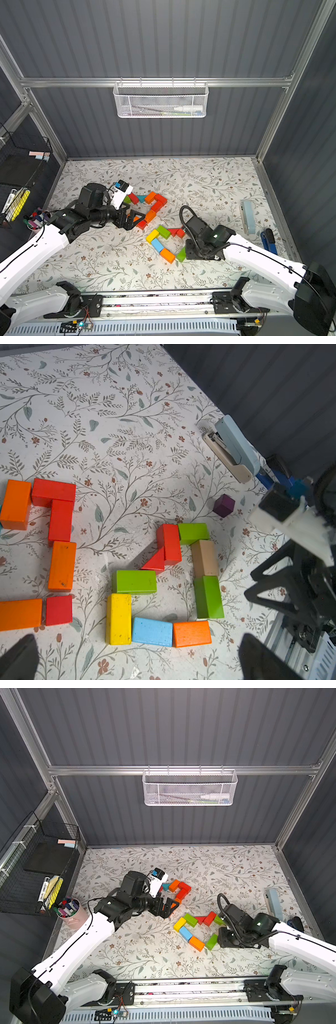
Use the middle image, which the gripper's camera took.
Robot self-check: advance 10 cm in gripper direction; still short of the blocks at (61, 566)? Yep
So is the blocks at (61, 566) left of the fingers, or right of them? Left
